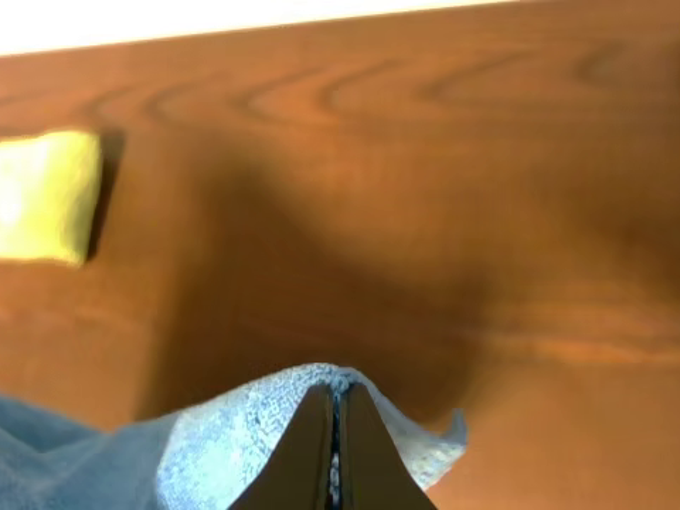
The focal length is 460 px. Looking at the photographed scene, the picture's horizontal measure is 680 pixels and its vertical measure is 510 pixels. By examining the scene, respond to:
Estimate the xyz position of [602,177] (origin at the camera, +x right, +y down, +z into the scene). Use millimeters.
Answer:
(214, -63, 375)

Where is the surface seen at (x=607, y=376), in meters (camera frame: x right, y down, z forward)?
(0.191, 0.086, 0.329)

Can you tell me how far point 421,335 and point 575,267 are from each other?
0.428ft

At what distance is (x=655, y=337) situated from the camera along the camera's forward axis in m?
0.330

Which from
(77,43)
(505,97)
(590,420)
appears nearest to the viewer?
(590,420)

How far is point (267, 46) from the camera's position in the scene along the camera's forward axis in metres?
0.506

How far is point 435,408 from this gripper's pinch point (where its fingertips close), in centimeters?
27.5

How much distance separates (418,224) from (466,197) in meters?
0.047

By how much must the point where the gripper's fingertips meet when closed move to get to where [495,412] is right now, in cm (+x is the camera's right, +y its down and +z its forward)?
(11.5, 8.1, 24.2)

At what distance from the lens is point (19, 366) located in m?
0.443

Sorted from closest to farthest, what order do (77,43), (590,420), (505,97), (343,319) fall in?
(590,420) < (343,319) < (505,97) < (77,43)

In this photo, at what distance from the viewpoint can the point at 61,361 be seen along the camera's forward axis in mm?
434

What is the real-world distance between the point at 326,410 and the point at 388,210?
33.8 centimetres

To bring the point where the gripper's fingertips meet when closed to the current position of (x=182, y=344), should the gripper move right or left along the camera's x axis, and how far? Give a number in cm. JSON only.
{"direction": "left", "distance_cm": 14.0}

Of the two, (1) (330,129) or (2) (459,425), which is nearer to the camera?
(2) (459,425)

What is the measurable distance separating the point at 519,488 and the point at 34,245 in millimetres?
464

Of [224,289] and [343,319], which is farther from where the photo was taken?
[224,289]

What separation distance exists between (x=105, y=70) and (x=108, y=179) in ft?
0.523

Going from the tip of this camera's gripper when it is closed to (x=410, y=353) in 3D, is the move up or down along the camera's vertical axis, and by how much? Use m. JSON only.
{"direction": "down", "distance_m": 0.043}

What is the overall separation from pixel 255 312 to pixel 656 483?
1.038 ft

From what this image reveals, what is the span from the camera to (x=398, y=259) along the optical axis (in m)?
0.391

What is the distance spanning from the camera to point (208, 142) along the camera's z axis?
48.0 cm

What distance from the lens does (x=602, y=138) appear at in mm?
386

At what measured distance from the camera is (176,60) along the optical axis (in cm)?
53.1

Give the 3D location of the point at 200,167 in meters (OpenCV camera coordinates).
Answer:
(-0.144, -0.090, 0.471)

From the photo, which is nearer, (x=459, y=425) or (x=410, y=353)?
(x=459, y=425)

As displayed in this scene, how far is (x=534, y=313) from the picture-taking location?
13.90 inches
